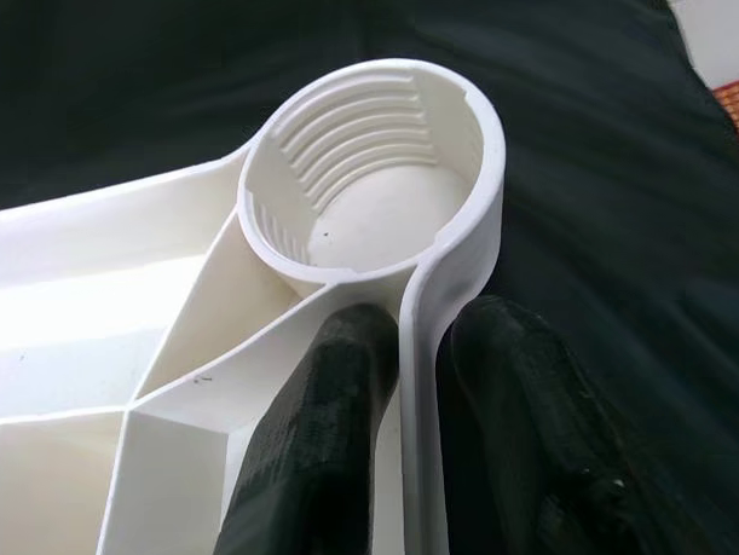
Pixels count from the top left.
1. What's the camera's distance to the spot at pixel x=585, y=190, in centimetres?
13.3 centimeters
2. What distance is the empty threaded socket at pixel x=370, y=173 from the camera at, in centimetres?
14.4 centimeters
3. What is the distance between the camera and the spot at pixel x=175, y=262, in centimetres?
16.3 centimeters
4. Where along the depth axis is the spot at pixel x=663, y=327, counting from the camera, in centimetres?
11.4 centimeters
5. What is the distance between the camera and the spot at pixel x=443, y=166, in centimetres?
13.9 centimeters
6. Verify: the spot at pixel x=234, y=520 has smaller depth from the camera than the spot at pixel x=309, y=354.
Yes
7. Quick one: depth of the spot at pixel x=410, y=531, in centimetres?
7.9 centimeters
